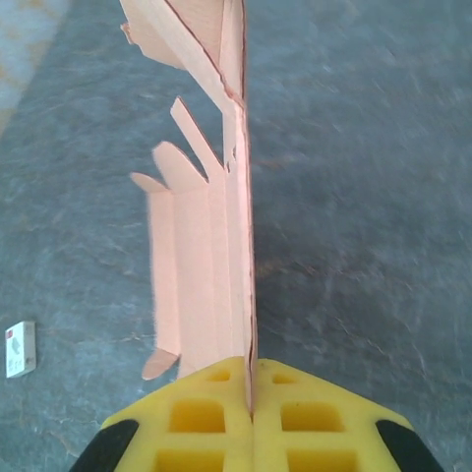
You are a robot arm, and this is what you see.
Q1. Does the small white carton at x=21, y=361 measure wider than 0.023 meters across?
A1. Yes.

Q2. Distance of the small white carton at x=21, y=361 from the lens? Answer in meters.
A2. 0.426

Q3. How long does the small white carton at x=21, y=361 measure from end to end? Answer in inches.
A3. 2.3

